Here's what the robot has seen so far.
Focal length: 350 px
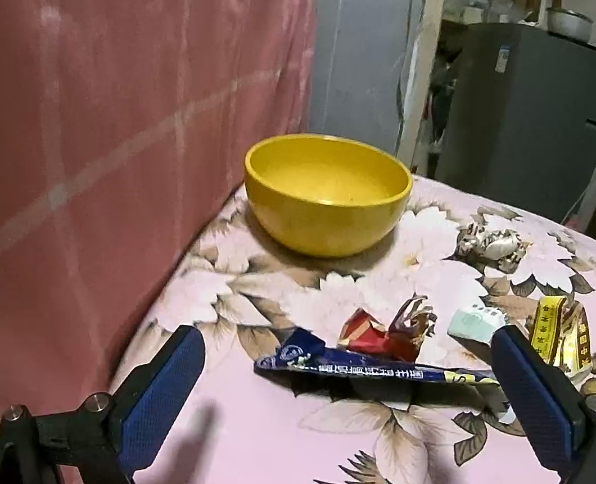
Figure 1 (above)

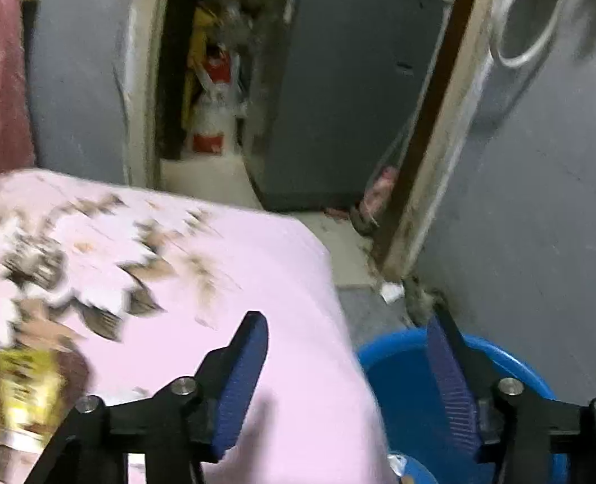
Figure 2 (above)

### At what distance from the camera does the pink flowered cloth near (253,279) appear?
I'd say 24.7 centimetres.

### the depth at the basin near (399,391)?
Depth: 40.1 centimetres.

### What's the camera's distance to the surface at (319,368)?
That's 20.2 centimetres.

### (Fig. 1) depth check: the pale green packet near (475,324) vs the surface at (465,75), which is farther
The surface at (465,75) is farther.

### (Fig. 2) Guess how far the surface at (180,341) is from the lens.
19.7 centimetres from the camera.

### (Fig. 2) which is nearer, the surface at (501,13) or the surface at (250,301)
Going with the surface at (250,301).

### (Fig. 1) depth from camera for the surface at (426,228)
30.0 centimetres from the camera.

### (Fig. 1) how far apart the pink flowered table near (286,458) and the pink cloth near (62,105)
It comes to 16.9 centimetres.

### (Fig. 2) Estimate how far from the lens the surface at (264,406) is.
Roughly 17.5 centimetres from the viewpoint.

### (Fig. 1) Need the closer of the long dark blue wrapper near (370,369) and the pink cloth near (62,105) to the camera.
The pink cloth.

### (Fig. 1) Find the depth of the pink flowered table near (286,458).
Roughly 13.5 centimetres from the viewpoint.

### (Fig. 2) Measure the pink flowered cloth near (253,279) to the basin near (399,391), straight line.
27.6 centimetres or so.

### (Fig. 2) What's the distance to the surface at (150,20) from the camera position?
It's about 48.2 centimetres away.

